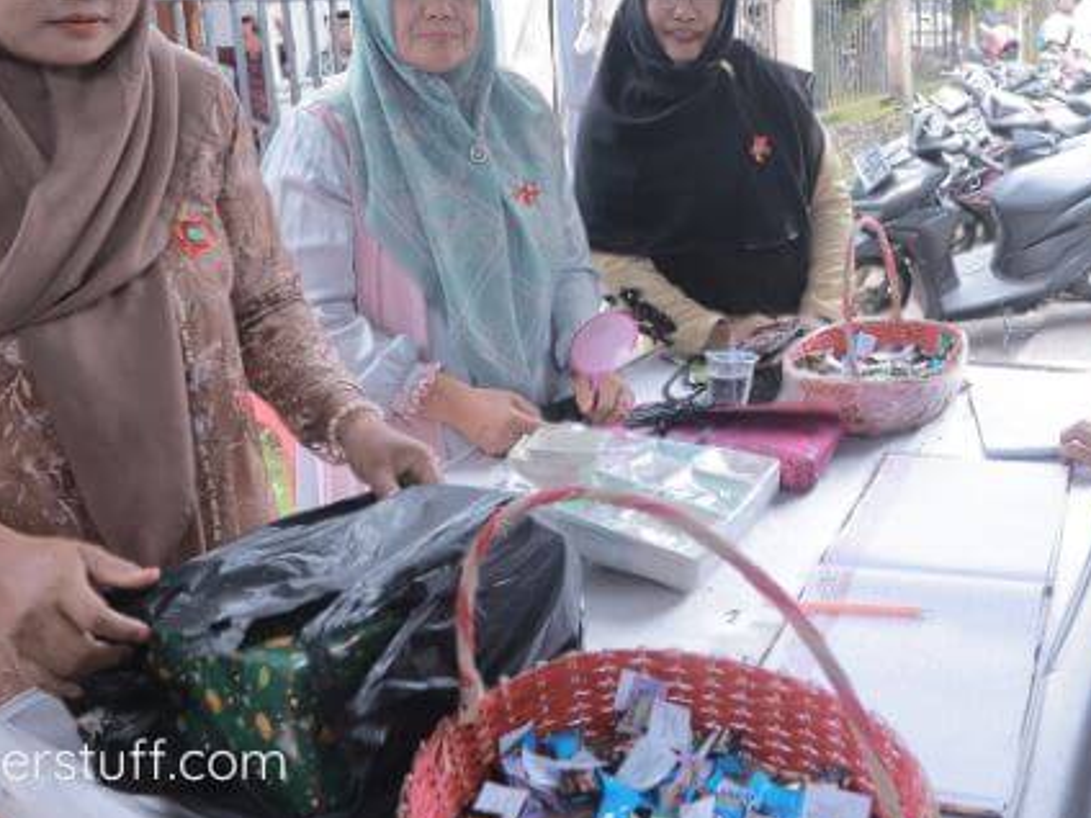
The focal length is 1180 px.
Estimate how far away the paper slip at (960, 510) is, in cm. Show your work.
Endpoints: (849, 511), (1063, 529)
Physical size ≈ 28.2 cm
Size in pixels = √((1063 − 849)² + (529 − 511)²) = 215 px
Distance = focal length × physical size / size in pixels = 1180 × 28.2 / 215 = 154.8 cm
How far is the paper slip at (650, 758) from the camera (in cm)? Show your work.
Endpoints: (664, 738), (635, 790)
Physical size ≈ 5.1 cm
Size in pixels = √((664 − 635)² + (790 − 738)²) = 60 px
Distance = focal length × physical size / size in pixels = 1180 × 5.1 / 60 = 100.3 cm
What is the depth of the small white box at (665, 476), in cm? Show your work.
Endpoints: (506, 466), (761, 518)
Physical size ≈ 34.3 cm
Size in pixels = √((761 − 506)² + (518 − 466)²) = 260 px
Distance = focal length × physical size / size in pixels = 1180 × 34.3 / 260 = 155.7 cm
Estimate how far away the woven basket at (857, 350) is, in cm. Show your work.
Endpoints: (887, 232), (786, 402)
Physical size ≈ 30.7 cm
Size in pixels = √((887 − 786)² + (402 − 232)²) = 198 px
Distance = focal length × physical size / size in pixels = 1180 × 30.7 / 198 = 183.0 cm
